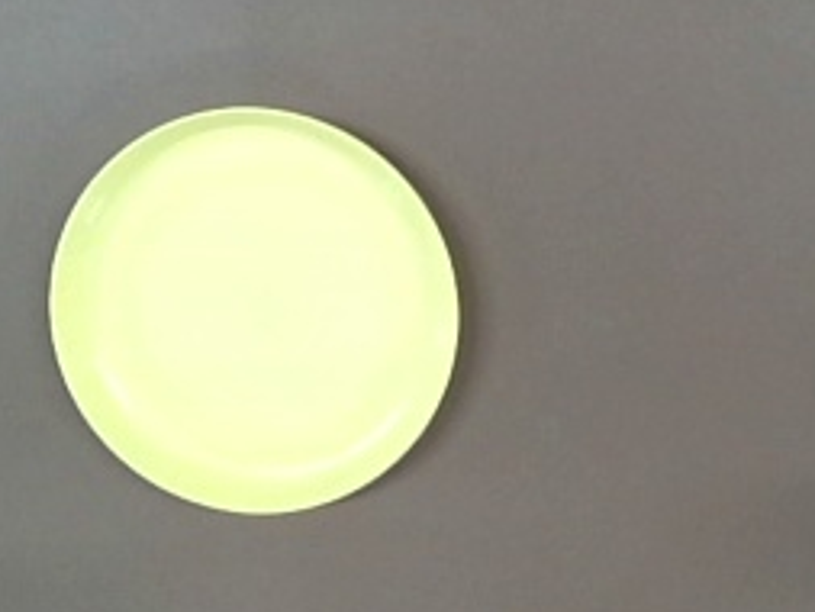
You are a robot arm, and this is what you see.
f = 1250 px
Q: Edge to edge, how wide is the yellow plate in mm? Return JSON.
A: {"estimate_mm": 185}
Q: Find the depth of the yellow plate. (in mm) Return JSON.
A: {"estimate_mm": 565}
